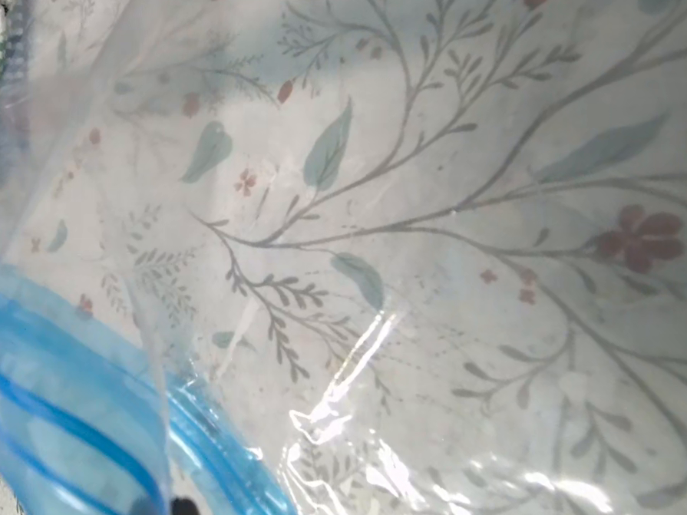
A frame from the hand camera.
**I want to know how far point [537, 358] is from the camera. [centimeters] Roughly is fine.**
17

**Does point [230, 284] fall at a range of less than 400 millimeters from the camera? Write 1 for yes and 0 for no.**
1

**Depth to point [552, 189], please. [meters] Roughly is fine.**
0.17

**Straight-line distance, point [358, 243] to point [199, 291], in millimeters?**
78

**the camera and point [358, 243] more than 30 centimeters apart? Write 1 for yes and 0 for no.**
0

